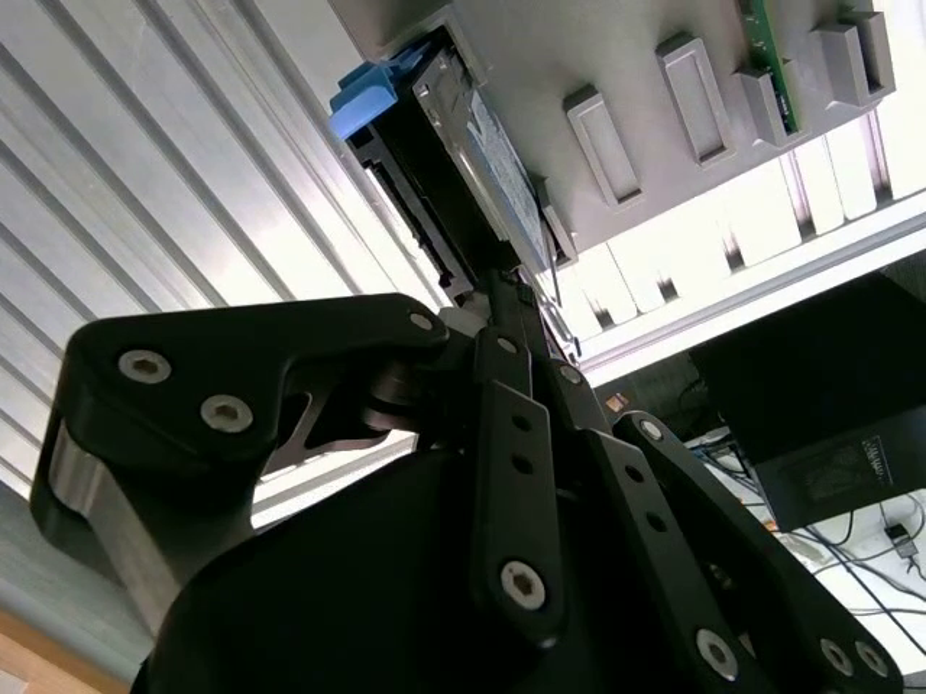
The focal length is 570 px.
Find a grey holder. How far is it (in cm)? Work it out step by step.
Pixel: (686, 71)
Endpoints: (675, 36), (717, 159)
Apparent size = sqrt((717 - 675)**2 + (159 - 36)**2) = 130 px
Actual size ~ 6.0 cm
Depth = focal length * actual size / apparent size = 570 * 6.0 / 130 = 26.3 cm
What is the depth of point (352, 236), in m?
0.324
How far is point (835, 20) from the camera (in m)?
0.252
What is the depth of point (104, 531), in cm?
7.5
